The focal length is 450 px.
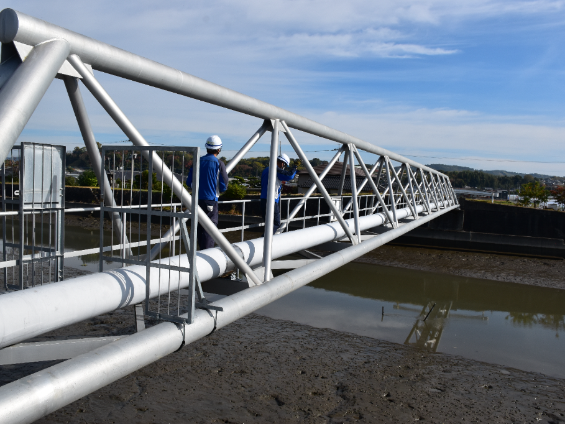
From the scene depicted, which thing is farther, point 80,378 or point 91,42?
point 91,42

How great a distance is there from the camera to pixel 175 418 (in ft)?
18.7

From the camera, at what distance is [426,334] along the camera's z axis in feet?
34.9

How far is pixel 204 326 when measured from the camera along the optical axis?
2.96 meters

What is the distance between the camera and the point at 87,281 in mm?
2684

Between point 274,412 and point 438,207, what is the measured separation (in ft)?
43.1

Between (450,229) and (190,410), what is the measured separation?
20976 millimetres

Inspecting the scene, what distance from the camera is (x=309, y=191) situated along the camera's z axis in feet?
23.1

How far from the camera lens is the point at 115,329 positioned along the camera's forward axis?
865 cm

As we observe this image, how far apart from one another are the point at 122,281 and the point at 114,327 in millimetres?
6566

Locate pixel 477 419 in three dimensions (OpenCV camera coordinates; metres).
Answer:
(2.76, 2.95, 6.36)

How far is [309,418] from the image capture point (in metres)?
6.02

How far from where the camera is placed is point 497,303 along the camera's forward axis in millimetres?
14223

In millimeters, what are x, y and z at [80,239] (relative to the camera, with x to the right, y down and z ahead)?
(-9950, 1361, 22100)

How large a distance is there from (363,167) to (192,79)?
4352mm

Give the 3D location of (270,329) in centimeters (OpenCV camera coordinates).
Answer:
(-27, 251, 960)

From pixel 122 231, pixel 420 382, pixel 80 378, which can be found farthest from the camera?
pixel 420 382

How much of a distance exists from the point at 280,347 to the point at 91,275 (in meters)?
6.23

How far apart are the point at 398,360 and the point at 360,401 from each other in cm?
219

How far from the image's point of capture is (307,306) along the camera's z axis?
12187mm

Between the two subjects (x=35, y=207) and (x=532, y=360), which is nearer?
(x=35, y=207)

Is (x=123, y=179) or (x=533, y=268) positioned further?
(x=533, y=268)

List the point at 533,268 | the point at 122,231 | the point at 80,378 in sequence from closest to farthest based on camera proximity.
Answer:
the point at 80,378
the point at 122,231
the point at 533,268
